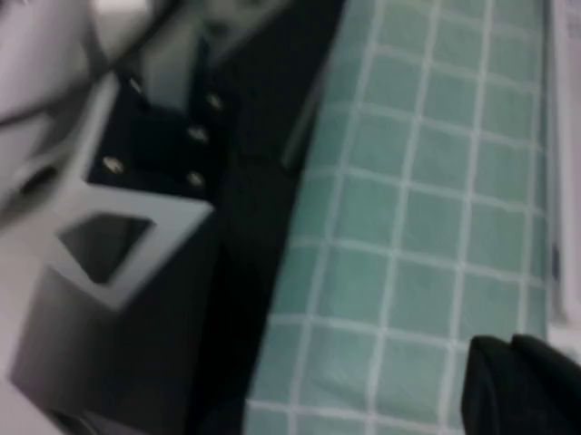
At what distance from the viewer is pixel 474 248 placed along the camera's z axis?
1.024 ft

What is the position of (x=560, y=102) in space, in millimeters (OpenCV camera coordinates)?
(175, -77, 350)

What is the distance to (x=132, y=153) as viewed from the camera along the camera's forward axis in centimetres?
27.3

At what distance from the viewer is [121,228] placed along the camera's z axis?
0.308 metres

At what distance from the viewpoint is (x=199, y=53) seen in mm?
303

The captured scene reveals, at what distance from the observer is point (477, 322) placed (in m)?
0.298

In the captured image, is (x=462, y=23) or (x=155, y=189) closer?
(x=155, y=189)

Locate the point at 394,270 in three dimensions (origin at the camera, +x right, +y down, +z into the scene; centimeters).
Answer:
(6.1, 2.5, 30.0)

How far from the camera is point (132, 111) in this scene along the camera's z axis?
0.915 ft

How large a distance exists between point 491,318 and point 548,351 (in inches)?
8.17

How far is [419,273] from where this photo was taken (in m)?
0.301

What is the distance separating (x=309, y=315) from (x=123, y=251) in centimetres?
11.3

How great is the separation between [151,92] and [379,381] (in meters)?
0.189

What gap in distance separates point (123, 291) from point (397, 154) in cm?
18.0

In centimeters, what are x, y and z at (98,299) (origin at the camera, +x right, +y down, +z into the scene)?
(-10.7, 4.4, 31.9)

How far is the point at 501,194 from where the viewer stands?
32.8 cm

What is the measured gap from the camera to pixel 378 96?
0.341m

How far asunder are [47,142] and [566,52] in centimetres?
33.4

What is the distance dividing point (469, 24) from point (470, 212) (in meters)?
0.144
